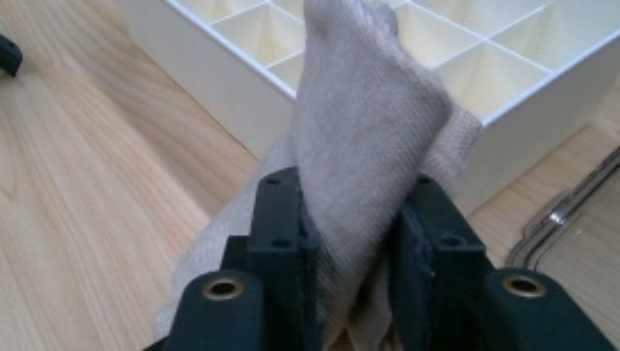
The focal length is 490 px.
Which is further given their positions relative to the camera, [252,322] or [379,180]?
[379,180]

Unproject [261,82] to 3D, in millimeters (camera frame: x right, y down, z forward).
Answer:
(-21, -39, 208)

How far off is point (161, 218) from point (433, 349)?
19.9 cm

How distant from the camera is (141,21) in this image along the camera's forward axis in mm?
315

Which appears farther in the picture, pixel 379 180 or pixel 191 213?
pixel 191 213

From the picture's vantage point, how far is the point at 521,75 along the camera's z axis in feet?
0.845

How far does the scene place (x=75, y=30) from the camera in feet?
1.268

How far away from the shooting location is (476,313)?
0.239 ft

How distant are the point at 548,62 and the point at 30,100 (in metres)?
0.336

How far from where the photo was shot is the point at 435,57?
11.76 inches

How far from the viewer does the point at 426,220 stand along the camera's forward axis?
81 millimetres

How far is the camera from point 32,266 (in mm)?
233

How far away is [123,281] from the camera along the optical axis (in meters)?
0.226

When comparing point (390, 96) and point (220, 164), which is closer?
point (390, 96)

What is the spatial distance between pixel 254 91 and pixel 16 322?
0.479 ft

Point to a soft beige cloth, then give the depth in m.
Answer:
(367, 164), 0.089 m

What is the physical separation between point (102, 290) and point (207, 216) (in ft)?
0.197

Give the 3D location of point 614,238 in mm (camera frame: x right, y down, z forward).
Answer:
(143, 30, 232)
